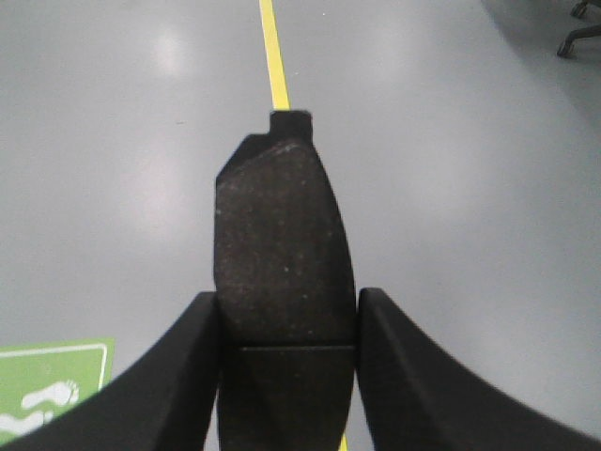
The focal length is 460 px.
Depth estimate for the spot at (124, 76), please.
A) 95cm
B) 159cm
B

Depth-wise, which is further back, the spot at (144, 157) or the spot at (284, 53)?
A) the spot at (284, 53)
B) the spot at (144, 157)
A

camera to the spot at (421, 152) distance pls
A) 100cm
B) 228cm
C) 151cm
C

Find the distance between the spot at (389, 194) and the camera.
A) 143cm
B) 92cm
A

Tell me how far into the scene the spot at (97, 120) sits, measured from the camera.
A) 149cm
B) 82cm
A

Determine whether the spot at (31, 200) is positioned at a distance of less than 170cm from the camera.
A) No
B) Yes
B

